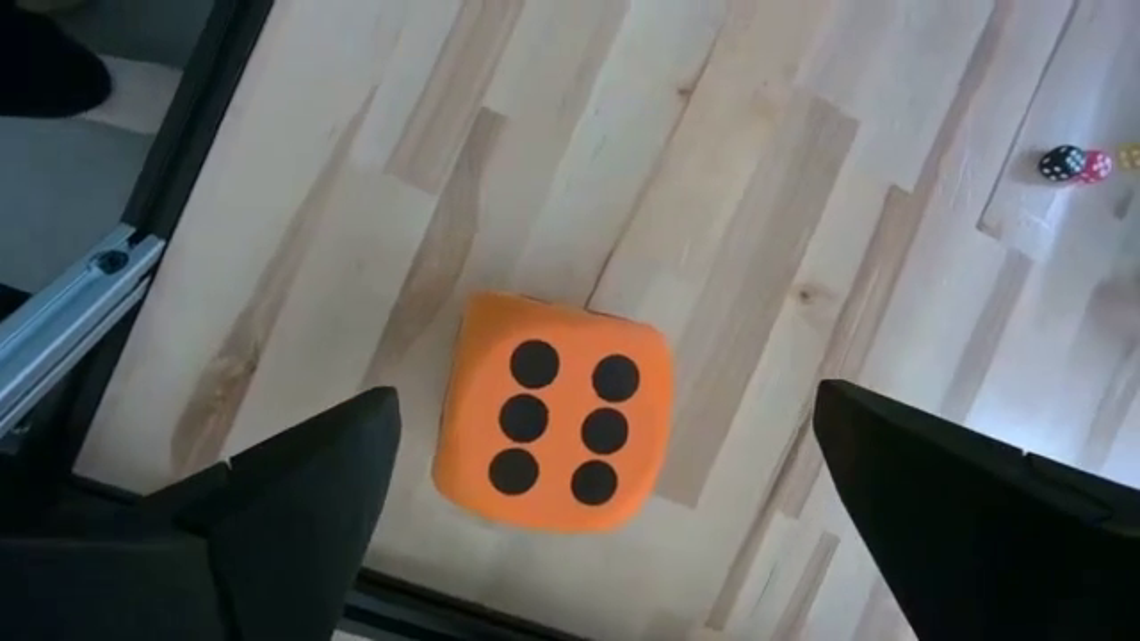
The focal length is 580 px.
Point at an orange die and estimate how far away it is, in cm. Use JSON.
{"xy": [560, 390], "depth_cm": 20.1}
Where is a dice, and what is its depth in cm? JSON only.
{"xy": [1062, 162], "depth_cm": 30.8}
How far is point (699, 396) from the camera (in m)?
0.296
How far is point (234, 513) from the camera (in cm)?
6.2
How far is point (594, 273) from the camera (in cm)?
28.3
